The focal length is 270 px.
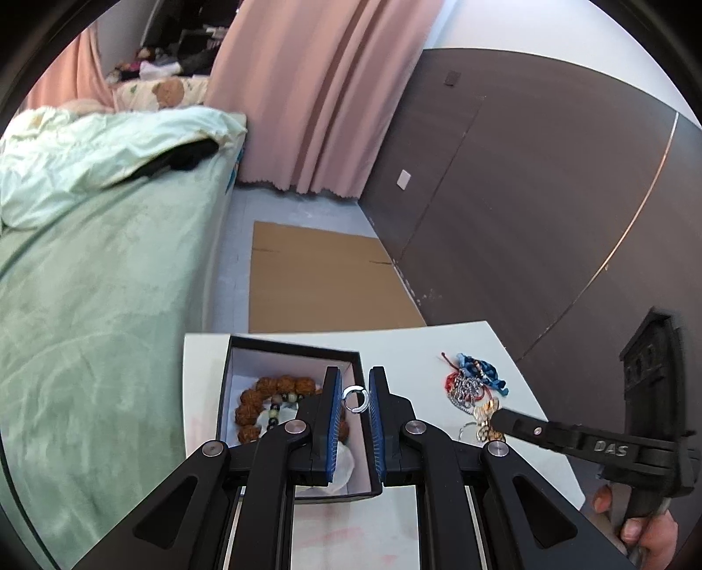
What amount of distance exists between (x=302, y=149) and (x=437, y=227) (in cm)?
86.4

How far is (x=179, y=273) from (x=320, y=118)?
4.222 ft

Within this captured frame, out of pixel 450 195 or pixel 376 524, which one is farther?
pixel 450 195

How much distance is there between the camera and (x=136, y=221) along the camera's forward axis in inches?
12.24

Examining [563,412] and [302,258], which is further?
[302,258]

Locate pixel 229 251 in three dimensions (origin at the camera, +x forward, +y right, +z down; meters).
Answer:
(1.001, -0.502, -0.219)

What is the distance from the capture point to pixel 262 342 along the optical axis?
0.196 m

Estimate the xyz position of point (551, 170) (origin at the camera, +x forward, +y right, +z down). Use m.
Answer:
(0.562, 0.583, -0.397)

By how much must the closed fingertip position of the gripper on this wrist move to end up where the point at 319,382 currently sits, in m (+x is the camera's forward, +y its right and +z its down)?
(0.105, -0.030, 0.035)

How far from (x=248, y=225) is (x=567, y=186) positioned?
4.155 ft

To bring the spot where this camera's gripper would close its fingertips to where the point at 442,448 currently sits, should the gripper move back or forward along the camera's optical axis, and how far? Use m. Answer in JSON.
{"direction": "back", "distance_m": 0.062}

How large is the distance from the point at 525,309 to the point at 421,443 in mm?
776

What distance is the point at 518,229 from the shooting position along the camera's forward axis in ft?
2.284

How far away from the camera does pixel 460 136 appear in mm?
895

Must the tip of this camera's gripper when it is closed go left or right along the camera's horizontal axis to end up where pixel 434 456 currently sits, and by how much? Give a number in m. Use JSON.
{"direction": "right", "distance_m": 0.023}

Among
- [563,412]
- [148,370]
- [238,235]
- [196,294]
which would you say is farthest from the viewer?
[238,235]

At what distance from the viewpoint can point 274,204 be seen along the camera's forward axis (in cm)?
138.4

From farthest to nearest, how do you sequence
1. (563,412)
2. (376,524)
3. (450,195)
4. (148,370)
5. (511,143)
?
1. (450,195)
2. (511,143)
3. (563,412)
4. (148,370)
5. (376,524)

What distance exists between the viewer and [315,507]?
0.543 feet

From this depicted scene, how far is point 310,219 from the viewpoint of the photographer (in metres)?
1.385

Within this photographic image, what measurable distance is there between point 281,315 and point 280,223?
1.982 ft

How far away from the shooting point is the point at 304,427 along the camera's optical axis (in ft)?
0.259

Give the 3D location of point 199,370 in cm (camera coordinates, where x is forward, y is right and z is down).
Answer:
(21.0, -13.8, 5.9)

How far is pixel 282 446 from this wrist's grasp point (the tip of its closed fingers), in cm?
6.4

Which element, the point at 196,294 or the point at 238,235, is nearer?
the point at 196,294

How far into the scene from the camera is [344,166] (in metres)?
1.454

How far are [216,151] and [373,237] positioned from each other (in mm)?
1014
